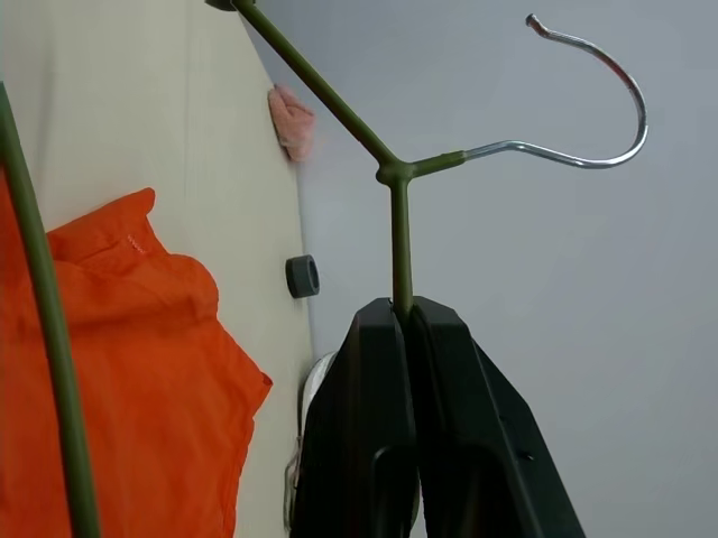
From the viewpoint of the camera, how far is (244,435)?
1.287 ft

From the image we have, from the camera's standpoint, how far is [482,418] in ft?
0.198

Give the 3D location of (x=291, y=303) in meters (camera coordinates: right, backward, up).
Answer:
(-0.092, -0.647, -0.048)

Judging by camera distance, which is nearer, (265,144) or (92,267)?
(92,267)

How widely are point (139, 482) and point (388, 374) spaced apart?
244 mm

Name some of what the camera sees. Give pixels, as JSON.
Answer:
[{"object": "wire hanger", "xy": [401, 241]}]

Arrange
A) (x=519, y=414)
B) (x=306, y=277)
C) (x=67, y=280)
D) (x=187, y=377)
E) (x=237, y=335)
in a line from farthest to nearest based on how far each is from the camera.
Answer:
(x=306, y=277)
(x=237, y=335)
(x=187, y=377)
(x=67, y=280)
(x=519, y=414)

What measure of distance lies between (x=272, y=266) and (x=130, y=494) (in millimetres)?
377

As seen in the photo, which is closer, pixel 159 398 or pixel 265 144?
pixel 159 398

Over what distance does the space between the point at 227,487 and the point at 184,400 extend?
3.72 inches

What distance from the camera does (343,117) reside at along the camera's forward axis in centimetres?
10.1

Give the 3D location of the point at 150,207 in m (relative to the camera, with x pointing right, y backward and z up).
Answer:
(-0.140, -0.302, 0.043)

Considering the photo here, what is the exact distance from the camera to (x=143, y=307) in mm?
262

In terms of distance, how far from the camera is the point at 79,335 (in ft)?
0.720

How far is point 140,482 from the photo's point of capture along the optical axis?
0.812 ft

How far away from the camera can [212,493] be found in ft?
1.070

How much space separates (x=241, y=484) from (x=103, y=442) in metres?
0.197

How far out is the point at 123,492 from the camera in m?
0.233
